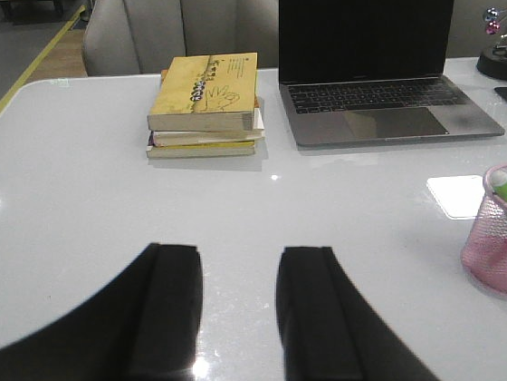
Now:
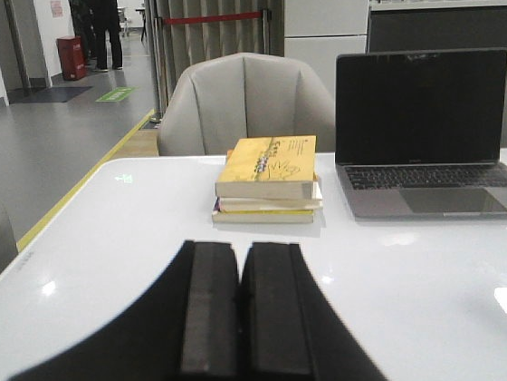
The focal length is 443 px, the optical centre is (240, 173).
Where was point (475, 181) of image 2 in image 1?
[418, 100]
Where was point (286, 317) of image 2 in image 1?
on the gripper
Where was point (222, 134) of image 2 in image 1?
[157, 46]
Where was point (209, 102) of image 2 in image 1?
[139, 8]
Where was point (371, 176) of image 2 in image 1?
[315, 97]
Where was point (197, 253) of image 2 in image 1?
on the gripper
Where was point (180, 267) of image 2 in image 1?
on the gripper
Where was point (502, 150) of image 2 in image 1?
[447, 61]
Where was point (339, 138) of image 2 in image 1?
[281, 52]
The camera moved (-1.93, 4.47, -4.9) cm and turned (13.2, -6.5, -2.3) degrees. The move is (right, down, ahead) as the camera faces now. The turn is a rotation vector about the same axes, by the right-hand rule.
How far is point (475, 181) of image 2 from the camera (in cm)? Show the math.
Match in image 1: (418, 100)
Lens distortion: small
With the camera's turn undone = (418, 100) rotated by (-13.2, 6.5, 2.3) degrees = (478, 210)
Parallax in y = 210 - 181 = 29 px
Pixels from centre = 210 - 173 = 37 px
Depth = (focal length * move down - pixels from centre * move ahead) / parallax = (443 * 4.47 - 37 * (-4.9)) / 29 = (1980.21 - (-181.3)) / 29 = 2161.51 / 29 = 74.5 cm
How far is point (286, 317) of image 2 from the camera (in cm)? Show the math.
Match in image 1: it moves with the camera, so can't triangulate
Estimated depth ~ 8.4 cm
